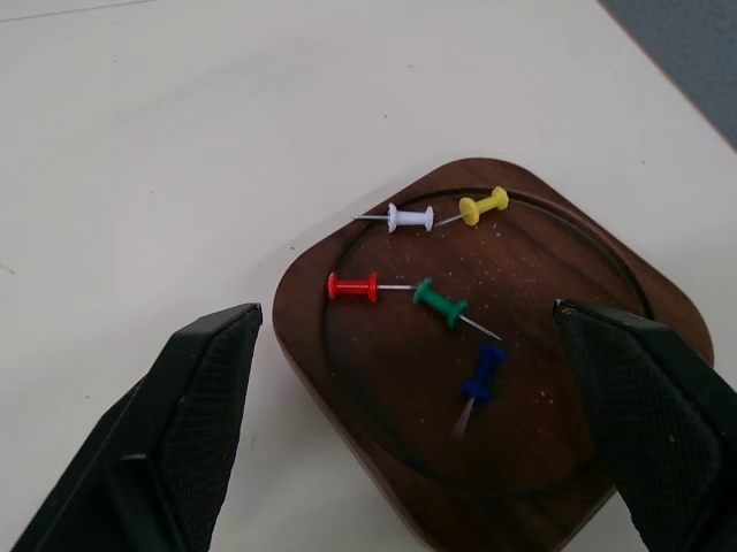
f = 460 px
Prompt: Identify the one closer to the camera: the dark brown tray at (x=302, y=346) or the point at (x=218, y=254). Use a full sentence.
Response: In this photo, of the dark brown tray at (x=302, y=346) and the point at (x=218, y=254), the one closer to the camera is the dark brown tray at (x=302, y=346).

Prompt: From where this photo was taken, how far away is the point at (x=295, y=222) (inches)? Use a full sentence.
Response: The point at (x=295, y=222) sits 6.3 inches from the camera.

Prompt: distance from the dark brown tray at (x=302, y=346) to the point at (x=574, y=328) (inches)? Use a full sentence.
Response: The estimated distance from the point at (x=574, y=328) to the dark brown tray at (x=302, y=346) is 2.7 inches.

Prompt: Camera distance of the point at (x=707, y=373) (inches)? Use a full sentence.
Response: The depth at the point at (x=707, y=373) is 2.6 inches.

